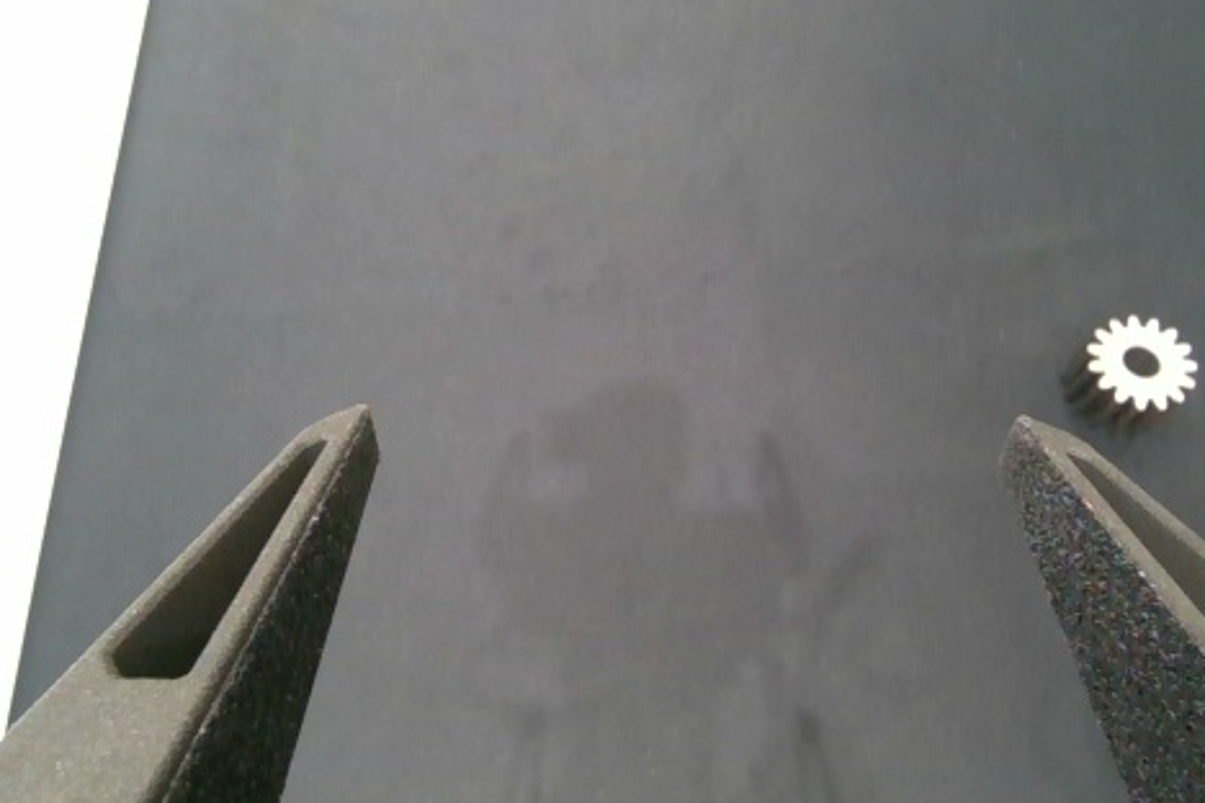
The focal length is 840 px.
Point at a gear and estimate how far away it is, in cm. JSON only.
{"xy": [1131, 371], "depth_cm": 34.1}
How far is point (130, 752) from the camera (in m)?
0.069
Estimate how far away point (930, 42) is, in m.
0.438
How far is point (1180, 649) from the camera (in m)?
0.084
